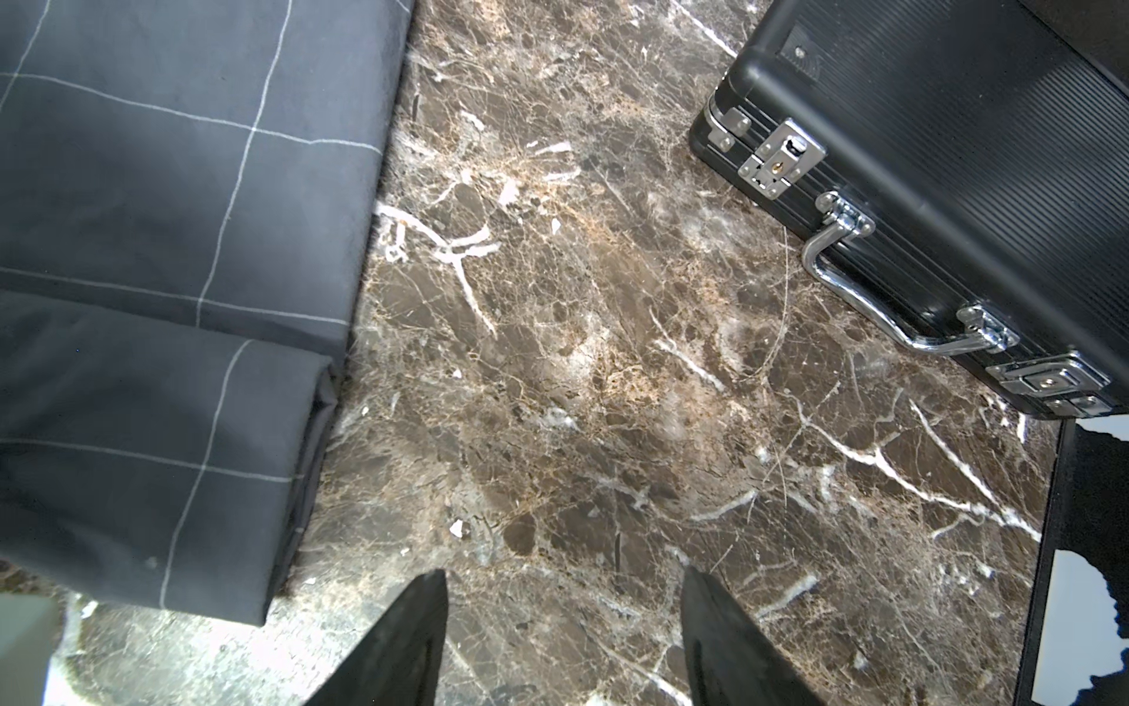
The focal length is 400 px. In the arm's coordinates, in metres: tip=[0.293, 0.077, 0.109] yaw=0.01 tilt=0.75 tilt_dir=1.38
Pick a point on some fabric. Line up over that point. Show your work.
Fabric: pixel (194, 123)
Going straight down, the gripper lands at: (521, 532)
Offset right in the image: about -0.169 m
Offset up in the image: about 0.178 m
Image right, in the arm's axes = (cos(yaw), sin(yaw)) = (cos(0.01), sin(0.01)) = (1.000, 0.010)
Image up, in the arm's axes = (-sin(yaw), cos(yaw)) = (-0.010, 1.000)
Move = offset right * image right + offset up * image up = -0.169 * (1.000, 0.010) + 0.178 * (-0.010, 1.000) = (-0.171, 0.176) m
New position = tip + move = (0.293, 0.077) + (-0.171, 0.176) = (0.122, 0.253) m
Distance to move = sqrt((-0.171)^2 + 0.176^2) = 0.245 m
Lined up already (within 0.02 m)? 0.245 >= 0.02, so no
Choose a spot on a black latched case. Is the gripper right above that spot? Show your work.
Black latched case: pixel (919, 128)
Going straight down, the gripper lands at: (521, 532)
Offset right in the image: about 0.201 m
Offset up in the image: about 0.196 m
Image right, in the arm's axes = (cos(yaw), sin(yaw)) = (cos(0.01), sin(0.01)) = (1.000, 0.010)
Image up, in the arm's axes = (-sin(yaw), cos(yaw)) = (-0.010, 1.000)
Move = offset right * image right + offset up * image up = 0.201 * (1.000, 0.010) + 0.196 * (-0.010, 1.000) = (0.199, 0.198) m
New position = tip + move = (0.293, 0.077) + (0.199, 0.198) = (0.492, 0.275) m
Distance to move = sqrt(0.199^2 + 0.198^2) = 0.281 m
Lined up (within 0.02 m)? 0.281 >= 0.02, so no
